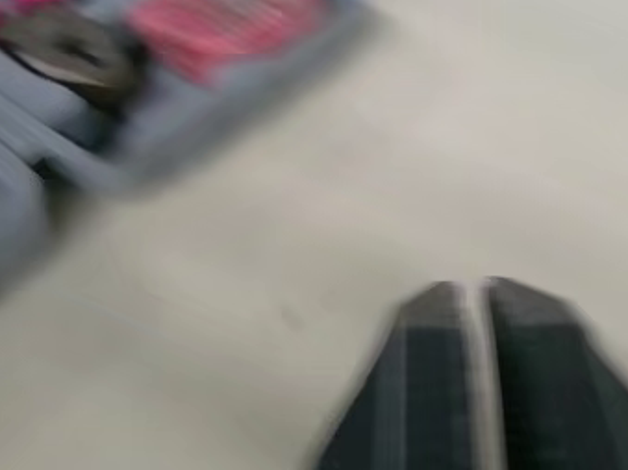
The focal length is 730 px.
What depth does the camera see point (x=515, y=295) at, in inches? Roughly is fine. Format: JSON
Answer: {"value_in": 3}
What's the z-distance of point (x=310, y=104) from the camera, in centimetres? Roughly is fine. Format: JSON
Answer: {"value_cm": 22}
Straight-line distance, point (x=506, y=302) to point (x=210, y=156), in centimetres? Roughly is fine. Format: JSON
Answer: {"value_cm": 14}
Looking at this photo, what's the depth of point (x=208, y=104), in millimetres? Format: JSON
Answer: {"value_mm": 215}
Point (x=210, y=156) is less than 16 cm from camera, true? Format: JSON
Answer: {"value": false}
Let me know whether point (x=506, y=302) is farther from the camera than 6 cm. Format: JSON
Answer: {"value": true}
